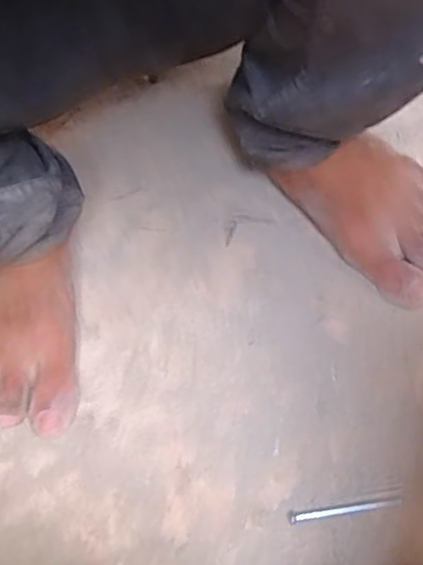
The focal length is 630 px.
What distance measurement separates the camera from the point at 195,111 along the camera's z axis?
0.558m

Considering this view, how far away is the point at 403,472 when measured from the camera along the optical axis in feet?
1.245

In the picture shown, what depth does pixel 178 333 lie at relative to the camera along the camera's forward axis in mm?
461

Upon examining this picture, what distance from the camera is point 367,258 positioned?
0.437 m

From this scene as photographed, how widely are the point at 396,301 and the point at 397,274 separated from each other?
0.020 metres

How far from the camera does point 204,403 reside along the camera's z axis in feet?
1.414

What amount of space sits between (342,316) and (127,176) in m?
0.211

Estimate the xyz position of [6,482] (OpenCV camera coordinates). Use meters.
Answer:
(-0.131, 0.133, 0.434)

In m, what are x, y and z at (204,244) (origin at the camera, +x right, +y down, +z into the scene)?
(-0.002, -0.027, 0.494)

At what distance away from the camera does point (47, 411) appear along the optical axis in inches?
17.16

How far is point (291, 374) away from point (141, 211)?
181 millimetres

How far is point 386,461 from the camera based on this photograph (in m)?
0.386

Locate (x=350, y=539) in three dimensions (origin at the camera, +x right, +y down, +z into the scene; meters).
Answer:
(0.086, 0.159, 0.369)

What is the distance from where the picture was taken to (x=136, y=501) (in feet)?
1.344

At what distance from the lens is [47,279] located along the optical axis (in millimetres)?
460

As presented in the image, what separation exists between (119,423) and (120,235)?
0.150 m

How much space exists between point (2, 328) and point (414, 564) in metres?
0.310
